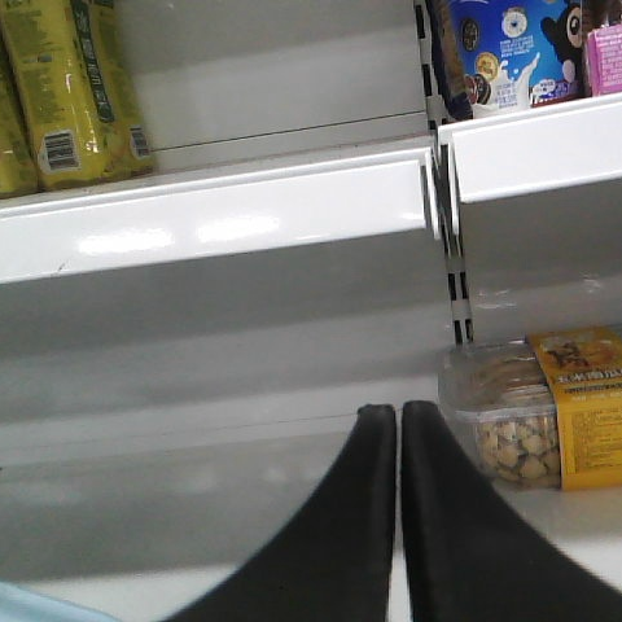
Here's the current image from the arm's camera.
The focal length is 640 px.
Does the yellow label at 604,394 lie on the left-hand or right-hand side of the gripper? right
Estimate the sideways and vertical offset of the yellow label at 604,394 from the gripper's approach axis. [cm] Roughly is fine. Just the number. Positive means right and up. [16, -17]
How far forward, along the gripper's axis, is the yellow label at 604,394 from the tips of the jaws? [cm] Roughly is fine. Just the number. 31
